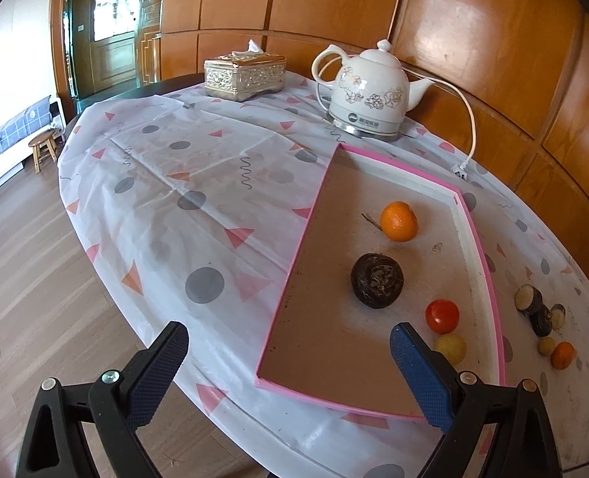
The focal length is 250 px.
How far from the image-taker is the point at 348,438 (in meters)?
0.124

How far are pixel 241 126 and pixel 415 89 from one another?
329mm

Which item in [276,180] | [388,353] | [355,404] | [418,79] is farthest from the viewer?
[418,79]

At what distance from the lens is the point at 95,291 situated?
659 millimetres

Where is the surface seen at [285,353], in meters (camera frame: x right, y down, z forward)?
(-0.006, 0.075, 0.154)

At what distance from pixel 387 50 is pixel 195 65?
2.750 ft

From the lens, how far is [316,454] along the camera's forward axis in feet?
0.396

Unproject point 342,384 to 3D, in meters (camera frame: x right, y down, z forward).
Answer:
(0.032, 0.095, 0.144)

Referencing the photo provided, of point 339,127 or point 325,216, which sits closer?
point 325,216

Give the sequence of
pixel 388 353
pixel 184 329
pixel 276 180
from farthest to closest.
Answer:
pixel 276 180, pixel 388 353, pixel 184 329

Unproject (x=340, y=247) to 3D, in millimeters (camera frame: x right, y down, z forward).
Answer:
(42, 7, 226)

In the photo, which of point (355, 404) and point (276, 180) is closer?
point (355, 404)

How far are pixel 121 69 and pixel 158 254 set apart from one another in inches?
171.33

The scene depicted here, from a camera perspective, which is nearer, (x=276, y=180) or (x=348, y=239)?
(x=348, y=239)

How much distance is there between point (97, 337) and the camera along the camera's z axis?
562 mm

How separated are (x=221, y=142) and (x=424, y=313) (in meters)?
0.335

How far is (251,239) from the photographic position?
219 millimetres

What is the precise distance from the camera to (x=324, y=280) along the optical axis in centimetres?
19.8

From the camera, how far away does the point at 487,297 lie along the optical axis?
0.185 m

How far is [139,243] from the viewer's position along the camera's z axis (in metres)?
0.203

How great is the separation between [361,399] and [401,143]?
45.7cm

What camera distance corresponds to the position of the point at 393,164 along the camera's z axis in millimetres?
315
